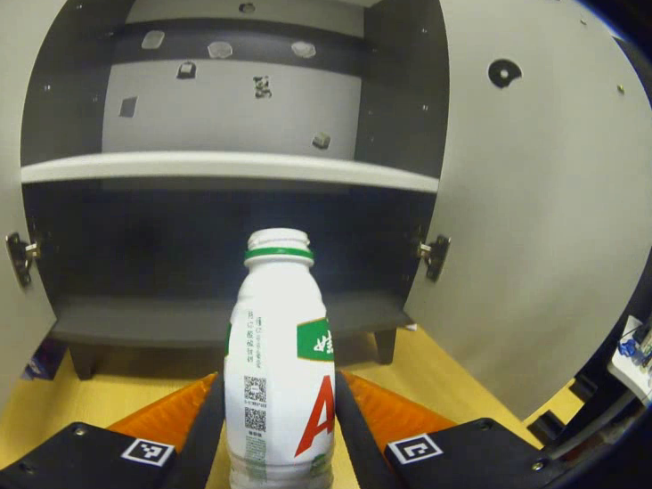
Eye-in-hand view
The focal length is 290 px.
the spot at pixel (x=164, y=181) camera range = 42 cm
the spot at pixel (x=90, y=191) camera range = 33 cm
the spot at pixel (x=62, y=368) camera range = 25 cm
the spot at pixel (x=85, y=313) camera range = 23 cm
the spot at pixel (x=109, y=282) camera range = 30 cm
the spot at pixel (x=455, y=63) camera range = 25 cm
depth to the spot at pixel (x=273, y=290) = 13 cm
